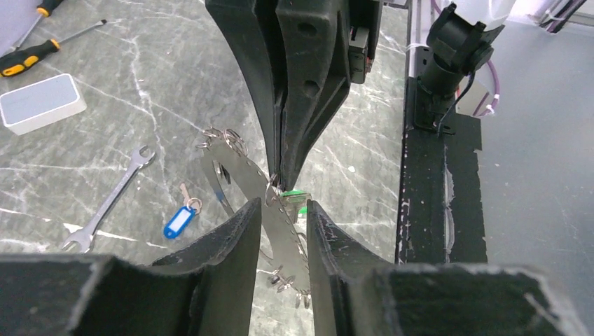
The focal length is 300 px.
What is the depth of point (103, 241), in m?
0.383
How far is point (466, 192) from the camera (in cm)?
44.1
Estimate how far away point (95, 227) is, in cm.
38.9
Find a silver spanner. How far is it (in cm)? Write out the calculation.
Pixel: (83, 236)
Edges: (78, 244), (144, 157)
Size in the image = sqrt((144 - 78)^2 + (244 - 157)^2) = 109 px
Real size ≈ 13.8 cm
Depth = focal length * real size / size in the image = 300 * 13.8 / 109 = 38.0 cm
